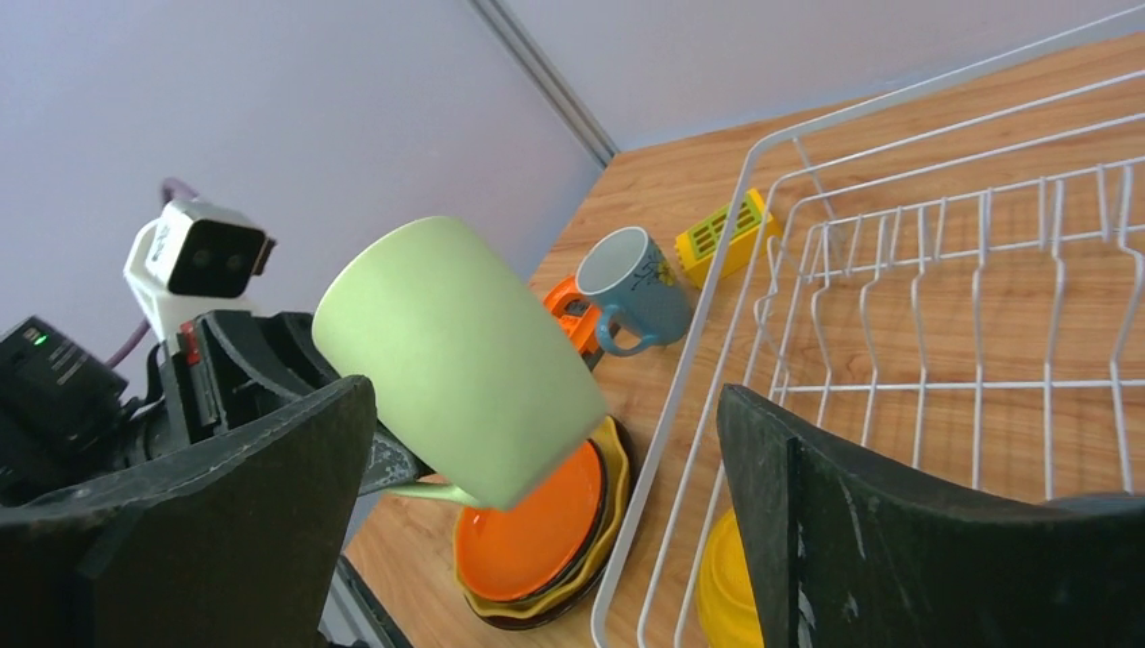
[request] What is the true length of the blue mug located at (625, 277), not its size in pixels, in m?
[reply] 0.113 m
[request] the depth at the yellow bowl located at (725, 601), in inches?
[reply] 12.2 in
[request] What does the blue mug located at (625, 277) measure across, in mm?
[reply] 76 mm
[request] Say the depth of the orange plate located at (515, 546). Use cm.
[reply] 47.9 cm
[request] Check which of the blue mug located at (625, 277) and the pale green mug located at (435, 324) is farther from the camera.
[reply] the blue mug
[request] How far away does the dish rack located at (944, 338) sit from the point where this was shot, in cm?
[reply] 39.8 cm
